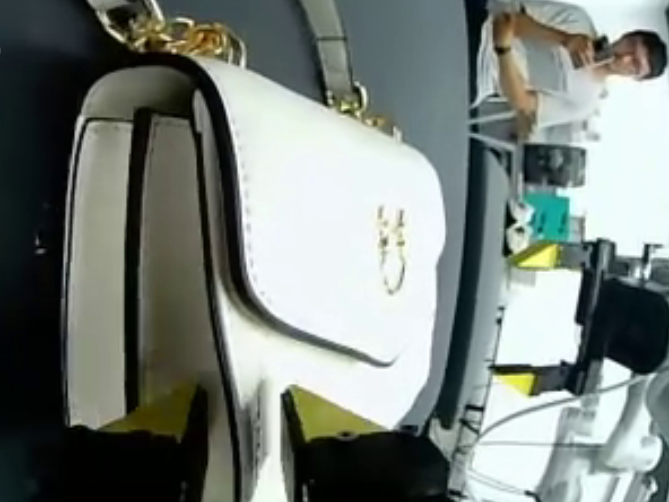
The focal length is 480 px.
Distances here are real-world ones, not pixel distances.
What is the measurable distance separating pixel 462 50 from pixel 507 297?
173.64 inches

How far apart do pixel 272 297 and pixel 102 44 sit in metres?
0.084

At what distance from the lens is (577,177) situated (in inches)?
174.11

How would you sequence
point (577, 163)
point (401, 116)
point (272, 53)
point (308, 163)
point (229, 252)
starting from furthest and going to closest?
point (577, 163), point (401, 116), point (272, 53), point (308, 163), point (229, 252)

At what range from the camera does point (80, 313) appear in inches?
4.22

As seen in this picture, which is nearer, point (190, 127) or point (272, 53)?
point (190, 127)

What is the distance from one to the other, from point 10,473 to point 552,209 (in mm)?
4997

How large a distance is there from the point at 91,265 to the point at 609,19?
6031mm

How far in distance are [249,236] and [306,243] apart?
0.076 feet

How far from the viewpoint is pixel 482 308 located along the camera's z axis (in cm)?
129.1

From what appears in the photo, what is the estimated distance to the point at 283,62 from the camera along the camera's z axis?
7.86 inches

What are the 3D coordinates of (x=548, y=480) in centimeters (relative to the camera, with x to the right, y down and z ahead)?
(90.9, 92.6, 166.1)

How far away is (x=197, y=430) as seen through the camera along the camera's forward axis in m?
0.089

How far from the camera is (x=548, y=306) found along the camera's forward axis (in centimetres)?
452.5

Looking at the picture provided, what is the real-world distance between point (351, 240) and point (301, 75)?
0.381 feet

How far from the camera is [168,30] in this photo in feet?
0.366

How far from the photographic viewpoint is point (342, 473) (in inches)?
3.08

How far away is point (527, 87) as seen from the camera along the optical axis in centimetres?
163.2

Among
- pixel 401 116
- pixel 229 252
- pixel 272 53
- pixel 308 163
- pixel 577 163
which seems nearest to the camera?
pixel 229 252

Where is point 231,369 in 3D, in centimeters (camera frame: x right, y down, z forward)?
(-1.9, 2.3, 9.0)

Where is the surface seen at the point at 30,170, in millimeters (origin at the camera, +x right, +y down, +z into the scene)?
(-72, -19, 97)

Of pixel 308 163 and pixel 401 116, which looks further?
pixel 401 116
